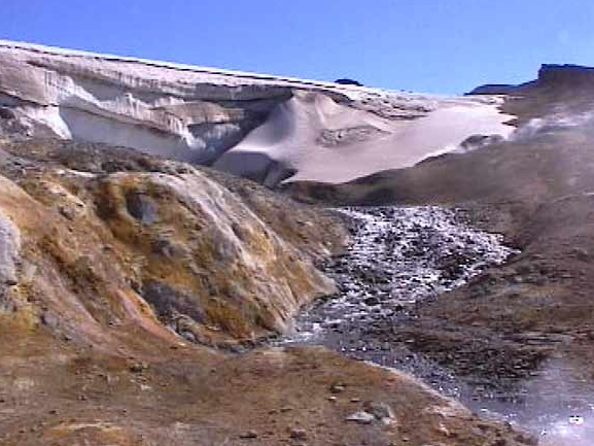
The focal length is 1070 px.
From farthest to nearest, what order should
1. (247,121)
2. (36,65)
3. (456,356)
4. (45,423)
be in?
(247,121) → (36,65) → (456,356) → (45,423)

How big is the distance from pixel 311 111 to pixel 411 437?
152 feet

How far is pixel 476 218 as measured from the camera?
42219mm

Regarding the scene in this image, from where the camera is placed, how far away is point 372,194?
5016cm

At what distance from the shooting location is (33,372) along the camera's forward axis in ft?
56.6

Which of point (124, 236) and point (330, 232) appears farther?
point (330, 232)

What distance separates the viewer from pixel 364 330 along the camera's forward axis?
26.9m

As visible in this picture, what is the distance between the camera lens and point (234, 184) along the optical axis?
36021mm

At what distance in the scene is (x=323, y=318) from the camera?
27681 millimetres

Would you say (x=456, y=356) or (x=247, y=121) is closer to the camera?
(x=456, y=356)

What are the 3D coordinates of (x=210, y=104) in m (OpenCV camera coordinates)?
(-4.76, -6.51, 59.02)

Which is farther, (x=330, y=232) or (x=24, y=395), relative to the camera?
(x=330, y=232)

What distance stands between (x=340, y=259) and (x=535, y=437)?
18.0 m

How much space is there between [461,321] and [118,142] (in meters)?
28.4

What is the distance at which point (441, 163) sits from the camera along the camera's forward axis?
2112 inches

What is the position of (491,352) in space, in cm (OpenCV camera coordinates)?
(435, 290, 2394)

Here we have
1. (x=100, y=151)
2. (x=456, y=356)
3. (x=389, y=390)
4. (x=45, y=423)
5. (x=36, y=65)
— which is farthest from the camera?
(x=36, y=65)

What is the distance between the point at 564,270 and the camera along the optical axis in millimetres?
31476

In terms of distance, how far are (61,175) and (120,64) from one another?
29.2 meters

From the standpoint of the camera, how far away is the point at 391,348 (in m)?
24.9

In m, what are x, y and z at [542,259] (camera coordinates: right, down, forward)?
(7.59, 1.12, 33.12)

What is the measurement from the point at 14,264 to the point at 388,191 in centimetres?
3120

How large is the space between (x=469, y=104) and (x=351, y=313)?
4330 cm
